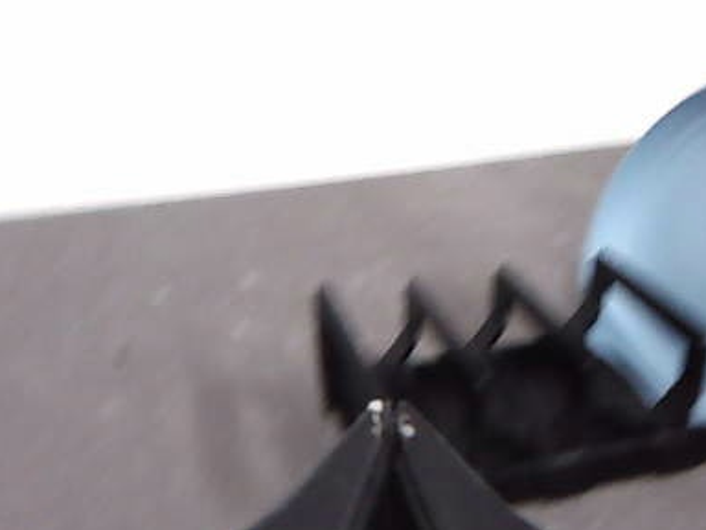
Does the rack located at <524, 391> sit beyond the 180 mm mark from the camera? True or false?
true
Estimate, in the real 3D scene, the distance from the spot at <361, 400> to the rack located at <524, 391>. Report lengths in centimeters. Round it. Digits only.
12
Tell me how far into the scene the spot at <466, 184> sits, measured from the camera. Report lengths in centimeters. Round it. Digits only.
81
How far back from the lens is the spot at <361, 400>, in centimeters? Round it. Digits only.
37
